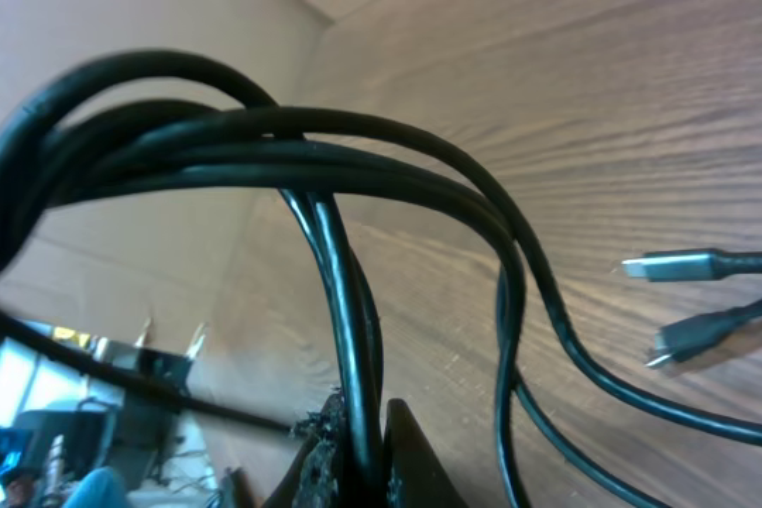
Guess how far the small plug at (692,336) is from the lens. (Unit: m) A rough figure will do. approximately 0.23 meters
